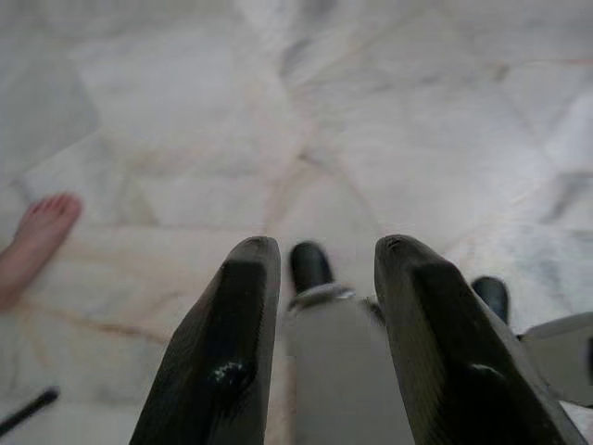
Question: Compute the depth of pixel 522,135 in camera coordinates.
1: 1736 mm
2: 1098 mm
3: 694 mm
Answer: 3: 694 mm

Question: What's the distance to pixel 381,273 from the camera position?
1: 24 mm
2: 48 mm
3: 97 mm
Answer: 3: 97 mm

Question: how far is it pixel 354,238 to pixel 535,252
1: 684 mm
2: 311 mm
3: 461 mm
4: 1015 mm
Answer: 2: 311 mm

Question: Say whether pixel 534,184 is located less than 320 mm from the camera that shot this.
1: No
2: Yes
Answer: 1: No

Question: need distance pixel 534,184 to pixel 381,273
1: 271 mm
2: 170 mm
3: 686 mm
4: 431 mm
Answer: 3: 686 mm

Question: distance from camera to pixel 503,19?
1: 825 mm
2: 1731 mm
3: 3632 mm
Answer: 1: 825 mm

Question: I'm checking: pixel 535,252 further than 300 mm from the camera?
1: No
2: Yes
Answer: 2: Yes

